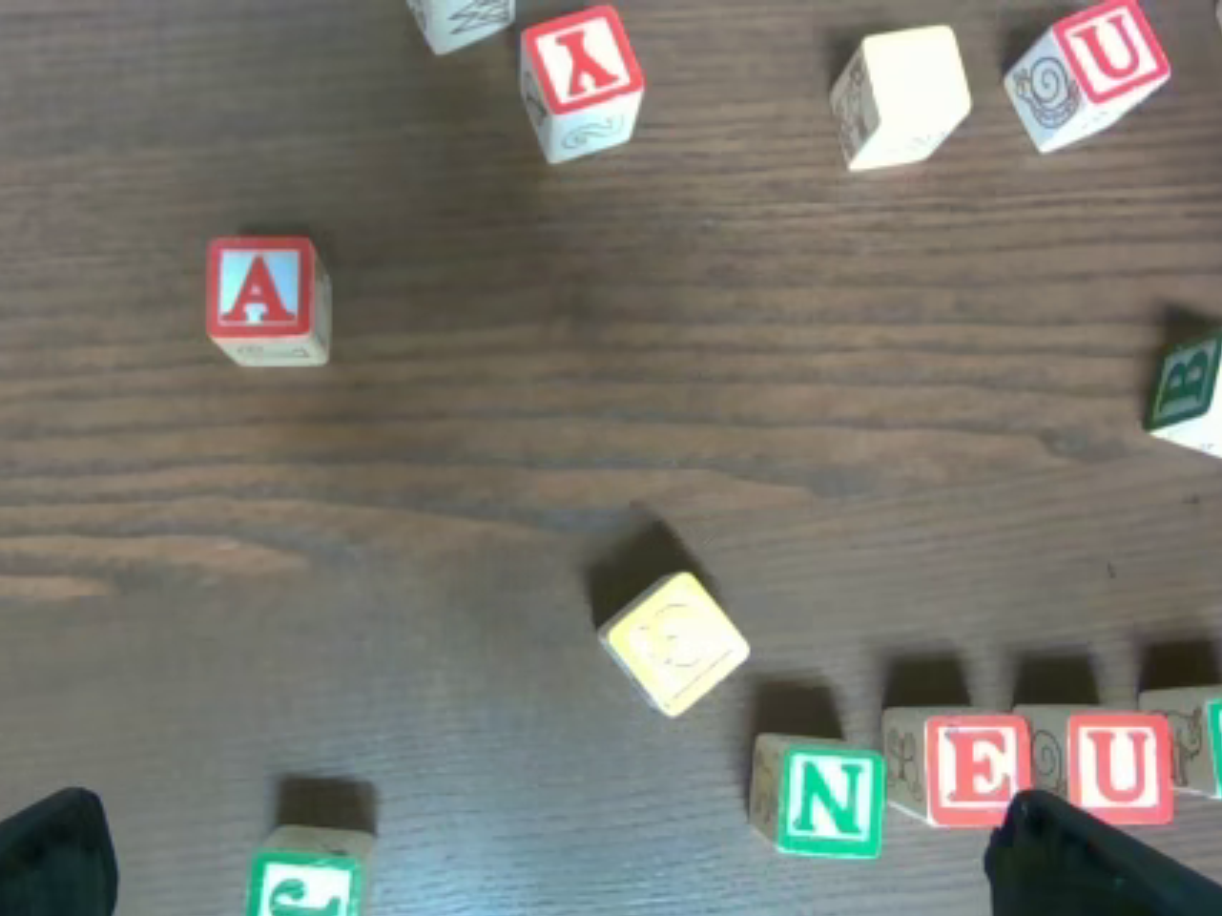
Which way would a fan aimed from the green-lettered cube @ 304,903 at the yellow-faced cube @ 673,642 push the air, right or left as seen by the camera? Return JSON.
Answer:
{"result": "right"}
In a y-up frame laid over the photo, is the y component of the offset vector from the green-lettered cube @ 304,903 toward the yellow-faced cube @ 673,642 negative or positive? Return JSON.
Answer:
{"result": "positive"}
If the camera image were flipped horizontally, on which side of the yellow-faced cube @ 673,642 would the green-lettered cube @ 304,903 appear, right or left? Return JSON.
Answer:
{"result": "right"}
